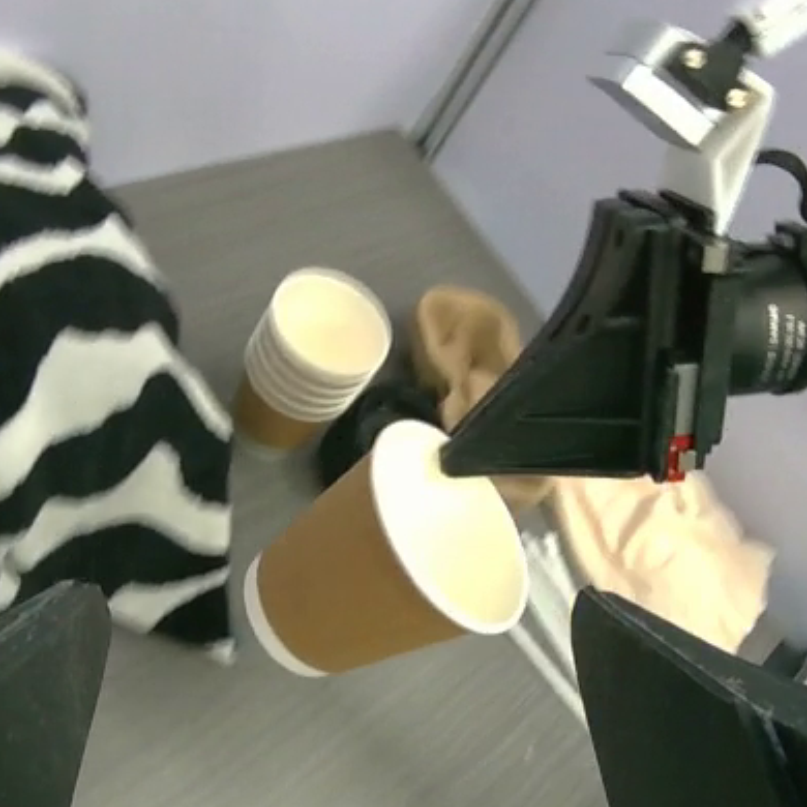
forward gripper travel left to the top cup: 14.4 in
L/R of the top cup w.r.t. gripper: left
